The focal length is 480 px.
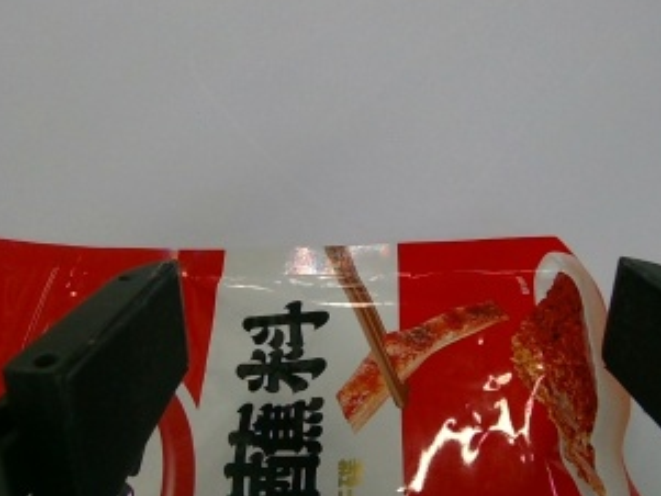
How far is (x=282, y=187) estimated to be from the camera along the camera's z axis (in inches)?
7.21

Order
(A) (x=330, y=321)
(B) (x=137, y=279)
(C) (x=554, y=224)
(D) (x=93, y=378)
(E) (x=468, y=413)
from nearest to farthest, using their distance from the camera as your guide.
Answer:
(D) (x=93, y=378)
(B) (x=137, y=279)
(E) (x=468, y=413)
(A) (x=330, y=321)
(C) (x=554, y=224)

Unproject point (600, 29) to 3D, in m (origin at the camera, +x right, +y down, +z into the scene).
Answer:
(0.129, -0.104, 0.223)

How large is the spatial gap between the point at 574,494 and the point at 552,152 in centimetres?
12.6

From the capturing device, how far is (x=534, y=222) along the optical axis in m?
0.166

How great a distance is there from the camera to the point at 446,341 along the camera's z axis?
0.128 meters

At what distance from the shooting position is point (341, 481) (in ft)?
0.374

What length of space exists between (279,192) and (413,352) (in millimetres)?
85

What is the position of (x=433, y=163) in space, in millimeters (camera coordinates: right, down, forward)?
(40, -33, 185)

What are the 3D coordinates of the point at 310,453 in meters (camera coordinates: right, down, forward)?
(-0.005, 0.052, 0.120)

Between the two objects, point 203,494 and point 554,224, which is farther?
point 554,224

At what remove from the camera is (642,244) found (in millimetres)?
158

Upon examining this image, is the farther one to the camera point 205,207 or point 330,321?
point 205,207

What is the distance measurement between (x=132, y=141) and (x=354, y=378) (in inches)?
5.57

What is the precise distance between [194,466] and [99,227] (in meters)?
0.098

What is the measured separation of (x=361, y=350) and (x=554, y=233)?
0.273 ft

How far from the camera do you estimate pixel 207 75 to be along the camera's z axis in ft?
0.730

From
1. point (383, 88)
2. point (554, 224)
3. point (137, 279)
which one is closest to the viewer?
point (137, 279)

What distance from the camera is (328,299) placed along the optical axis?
0.143m

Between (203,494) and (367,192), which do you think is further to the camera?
(367,192)

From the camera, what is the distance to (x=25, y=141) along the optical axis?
0.207 m

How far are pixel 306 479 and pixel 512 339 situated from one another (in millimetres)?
65

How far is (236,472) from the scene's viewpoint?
123 millimetres
